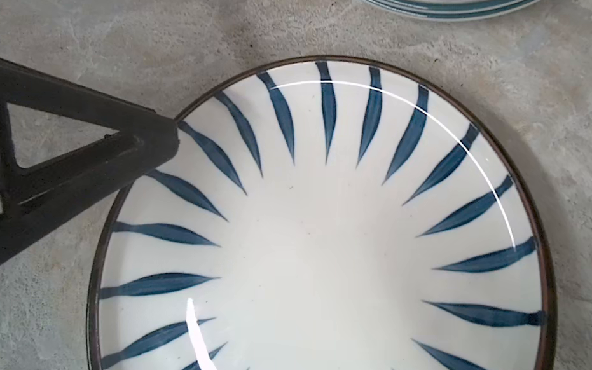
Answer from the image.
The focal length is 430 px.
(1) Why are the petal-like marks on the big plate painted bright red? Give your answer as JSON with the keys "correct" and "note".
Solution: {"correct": false, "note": "The petal-like marks are dark blue, not red."}
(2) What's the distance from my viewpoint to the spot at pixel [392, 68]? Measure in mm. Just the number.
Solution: 217
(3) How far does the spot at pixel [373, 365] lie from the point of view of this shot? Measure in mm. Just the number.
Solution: 202
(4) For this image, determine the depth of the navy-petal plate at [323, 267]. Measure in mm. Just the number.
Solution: 220
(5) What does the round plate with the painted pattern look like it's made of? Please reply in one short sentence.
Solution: It appears to be made of glazed ceramic.
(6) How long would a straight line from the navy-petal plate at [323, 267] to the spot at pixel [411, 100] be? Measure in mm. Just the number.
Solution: 91
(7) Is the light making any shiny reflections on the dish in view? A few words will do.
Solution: Yes, bright curved glare streaks.
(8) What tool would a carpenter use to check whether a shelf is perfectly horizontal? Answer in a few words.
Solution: A spirit level
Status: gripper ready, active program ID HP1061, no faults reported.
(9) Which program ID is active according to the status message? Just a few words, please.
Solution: Program ID HP1061
